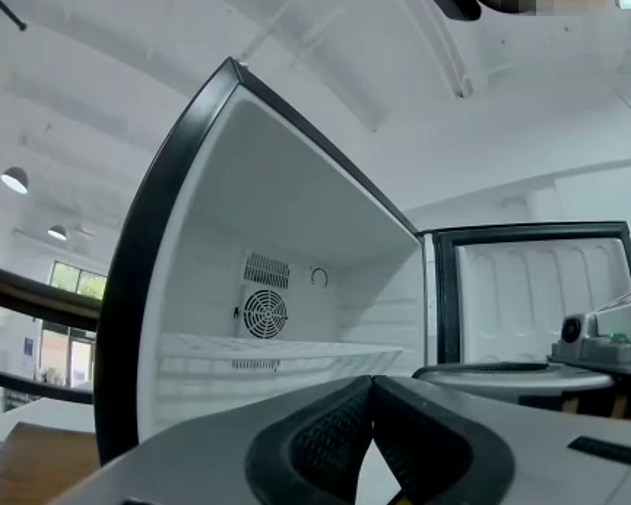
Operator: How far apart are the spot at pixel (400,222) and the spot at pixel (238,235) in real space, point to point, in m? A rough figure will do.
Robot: 0.30 m
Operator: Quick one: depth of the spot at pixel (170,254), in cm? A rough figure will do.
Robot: 13 cm
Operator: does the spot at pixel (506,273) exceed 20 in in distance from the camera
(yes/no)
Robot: No
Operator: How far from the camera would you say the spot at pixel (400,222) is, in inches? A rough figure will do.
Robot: 16 in
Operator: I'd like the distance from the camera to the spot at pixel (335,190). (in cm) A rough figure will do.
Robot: 31 cm
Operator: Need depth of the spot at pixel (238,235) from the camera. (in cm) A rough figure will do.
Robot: 41 cm
